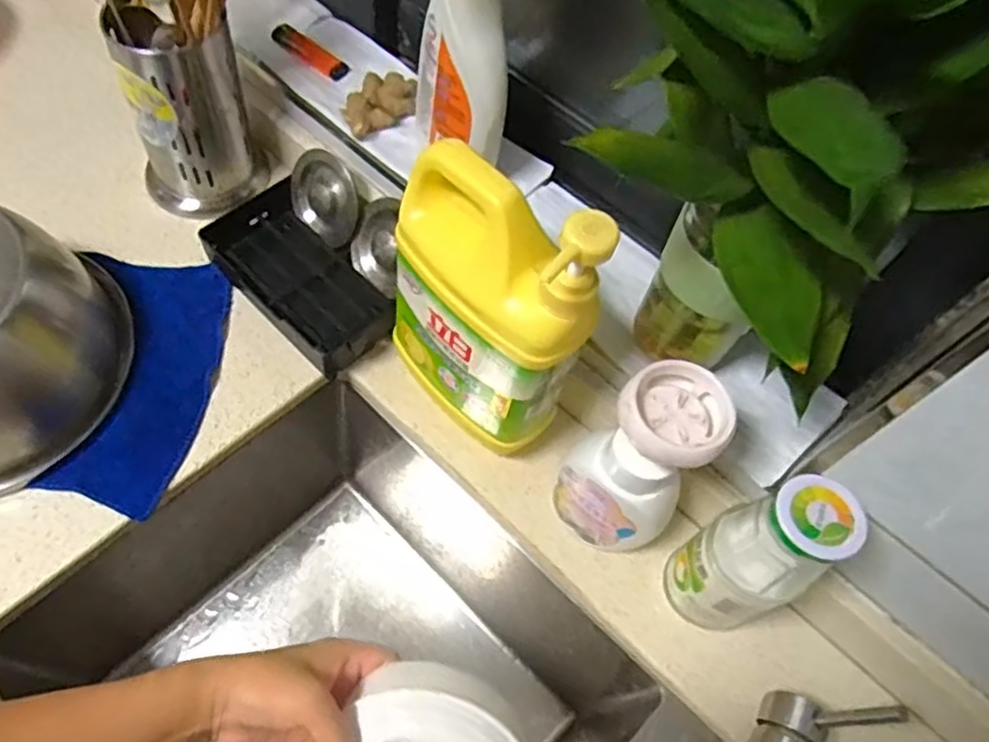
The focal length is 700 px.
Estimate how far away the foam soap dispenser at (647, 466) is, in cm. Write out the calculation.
Edges: (709, 371), (581, 538)
Physical size ≈ 14.4 cm
Apparent size = sqrt((709 - 581)^2 + (538 - 371)^2) = 210 px
Distance = focal length * physical size / apparent size = 700 * 14.4 / 210 = 48.0 cm
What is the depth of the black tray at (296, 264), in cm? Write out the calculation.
Edges: (239, 206), (363, 355)
Physical size ≈ 17.4 cm
Apparent size = sqrt((363 - 239)^2 + (355 - 206)^2) = 194 px
Distance = focal length * physical size / apparent size = 700 * 17.4 / 194 = 62.8 cm
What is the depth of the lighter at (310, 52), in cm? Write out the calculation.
Edges: (274, 28), (345, 76)
Physical size ≈ 8.1 cm
Apparent size = sqrt((345 - 274)^2 + (76 - 28)^2) = 86 px
Distance = focal length * physical size / apparent size = 700 * 8.1 / 86 = 65.9 cm
